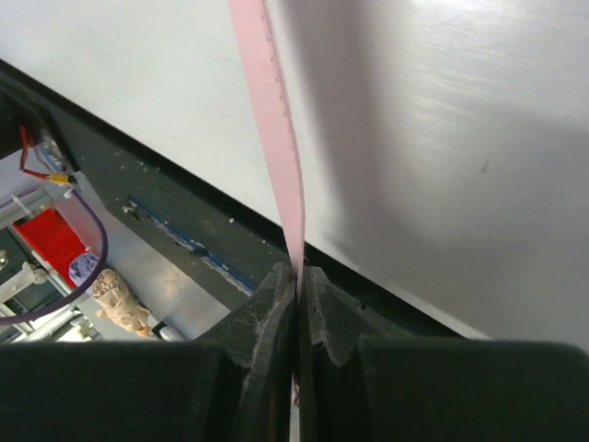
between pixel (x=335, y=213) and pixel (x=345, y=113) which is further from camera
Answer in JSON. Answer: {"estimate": "pixel (x=335, y=213)"}
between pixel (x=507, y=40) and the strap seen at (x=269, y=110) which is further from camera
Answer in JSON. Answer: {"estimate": "strap seen at (x=269, y=110)"}
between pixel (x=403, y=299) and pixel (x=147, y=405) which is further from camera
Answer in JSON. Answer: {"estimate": "pixel (x=403, y=299)"}
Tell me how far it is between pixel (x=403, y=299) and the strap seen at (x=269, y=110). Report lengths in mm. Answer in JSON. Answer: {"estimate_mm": 83}
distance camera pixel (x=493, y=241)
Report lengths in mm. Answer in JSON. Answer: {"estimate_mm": 101}
